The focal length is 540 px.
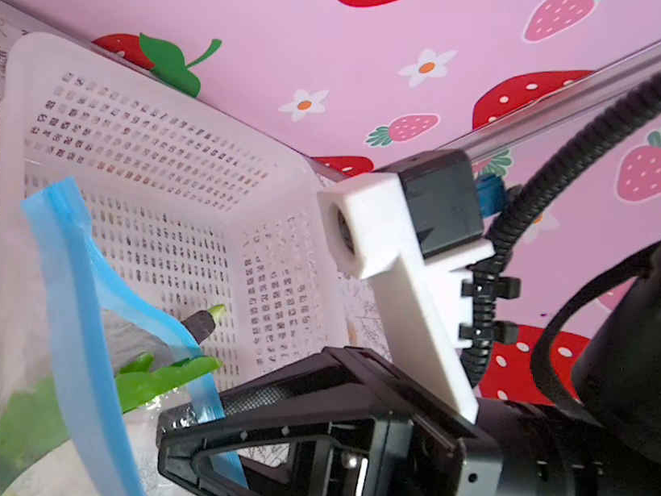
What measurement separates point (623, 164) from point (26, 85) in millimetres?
741

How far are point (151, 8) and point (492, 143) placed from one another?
0.549 meters

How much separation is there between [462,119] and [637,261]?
26.18 inches

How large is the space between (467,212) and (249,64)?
1.655ft

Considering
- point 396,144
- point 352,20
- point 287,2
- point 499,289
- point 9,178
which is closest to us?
point 499,289

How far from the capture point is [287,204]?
23.55 inches

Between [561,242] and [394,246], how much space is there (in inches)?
27.53

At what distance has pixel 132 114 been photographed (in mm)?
434

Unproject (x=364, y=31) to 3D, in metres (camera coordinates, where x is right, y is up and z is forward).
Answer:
(0.027, 0.224, 0.662)

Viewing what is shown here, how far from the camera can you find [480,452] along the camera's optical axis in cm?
18.8

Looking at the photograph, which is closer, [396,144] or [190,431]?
[190,431]

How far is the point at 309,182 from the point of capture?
23.40 inches

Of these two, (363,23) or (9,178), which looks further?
(363,23)

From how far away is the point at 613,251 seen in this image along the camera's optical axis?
815 mm

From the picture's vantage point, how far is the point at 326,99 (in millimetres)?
756

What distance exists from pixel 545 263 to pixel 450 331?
26.69 inches

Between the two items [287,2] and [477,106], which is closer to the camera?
[287,2]

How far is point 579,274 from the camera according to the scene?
0.827 metres

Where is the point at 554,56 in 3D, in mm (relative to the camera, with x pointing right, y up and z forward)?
(253, 214, 794)

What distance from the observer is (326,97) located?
75.1 cm

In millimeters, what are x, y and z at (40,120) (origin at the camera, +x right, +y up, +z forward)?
(-228, 96, 390)

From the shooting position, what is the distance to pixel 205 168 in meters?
0.532

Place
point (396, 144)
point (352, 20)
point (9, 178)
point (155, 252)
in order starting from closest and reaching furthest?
1. point (9, 178)
2. point (155, 252)
3. point (352, 20)
4. point (396, 144)
